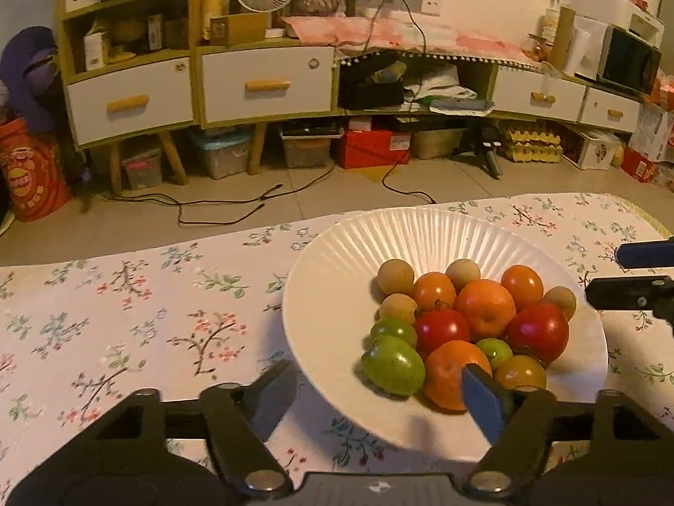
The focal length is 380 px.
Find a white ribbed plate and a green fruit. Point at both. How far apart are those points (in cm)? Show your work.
White ribbed plate: at (328, 304), depth ≈ 23.3 cm
Green fruit: at (391, 364), depth ≈ 18.6 cm
Difference across the image ≈ 4.6 cm
Depth difference = 23.3 - 18.6 = 4.7 cm
Total distance = √(difference across the image² + depth difference²) = √(4.6² + 4.7²) = 6.6 cm
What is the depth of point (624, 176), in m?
1.51
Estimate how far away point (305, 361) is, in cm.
18.4
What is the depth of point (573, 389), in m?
0.20
